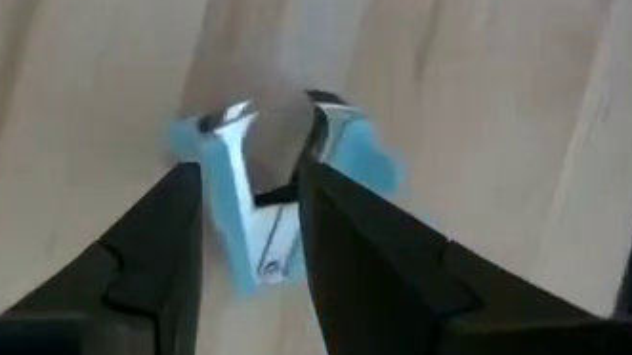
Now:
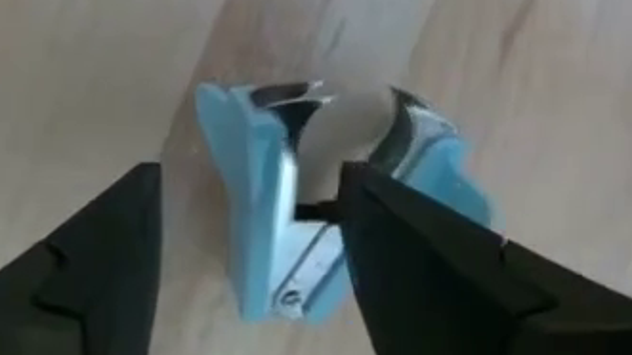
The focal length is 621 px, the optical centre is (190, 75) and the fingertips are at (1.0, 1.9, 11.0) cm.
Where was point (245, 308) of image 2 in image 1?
[236, 279]
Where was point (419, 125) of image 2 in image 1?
[331, 114]
